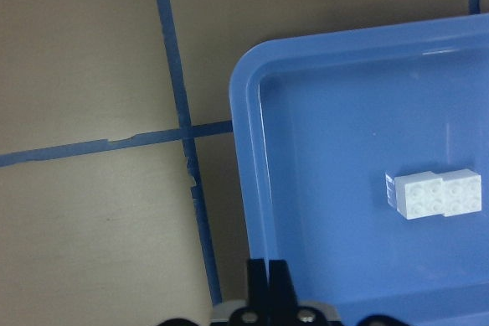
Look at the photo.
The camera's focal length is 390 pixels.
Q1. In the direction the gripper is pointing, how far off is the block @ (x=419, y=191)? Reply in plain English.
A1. 15.8 centimetres or so.

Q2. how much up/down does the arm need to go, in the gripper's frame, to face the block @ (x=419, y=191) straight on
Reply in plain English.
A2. Should be 0.2 centimetres up.

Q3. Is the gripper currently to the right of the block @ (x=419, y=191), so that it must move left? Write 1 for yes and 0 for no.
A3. 0

